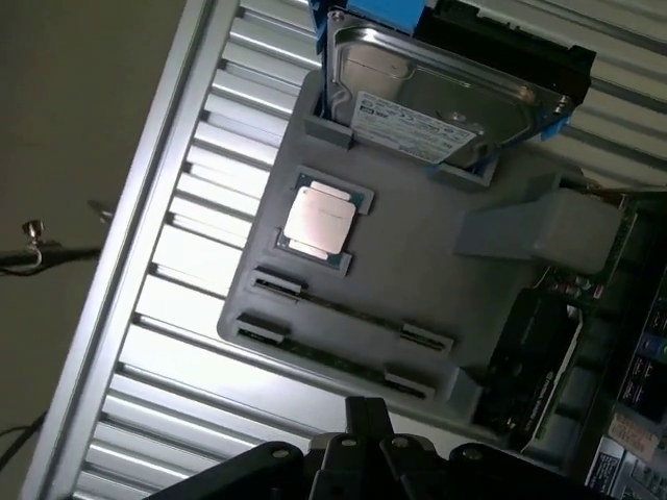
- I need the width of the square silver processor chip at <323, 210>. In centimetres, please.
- It's about 4.2 cm across.
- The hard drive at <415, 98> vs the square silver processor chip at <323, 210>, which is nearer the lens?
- The closer one is the hard drive.
